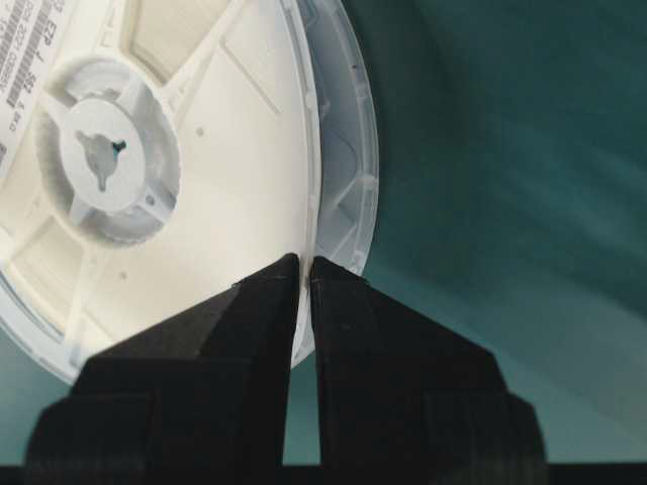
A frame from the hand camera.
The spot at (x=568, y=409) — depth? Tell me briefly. I'd say 17.2 cm.
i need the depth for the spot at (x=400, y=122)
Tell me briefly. It's about 16.9 cm away.
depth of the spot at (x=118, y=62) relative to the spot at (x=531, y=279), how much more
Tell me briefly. My estimate is 3.0 cm.
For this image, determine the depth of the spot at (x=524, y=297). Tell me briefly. 16.8 cm, roughly.
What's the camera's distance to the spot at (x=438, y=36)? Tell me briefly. 15.8 cm from the camera.
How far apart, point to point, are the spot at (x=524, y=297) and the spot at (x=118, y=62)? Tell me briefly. roughly 13.4 cm
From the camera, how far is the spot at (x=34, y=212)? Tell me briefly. Roughly 22.9 cm.
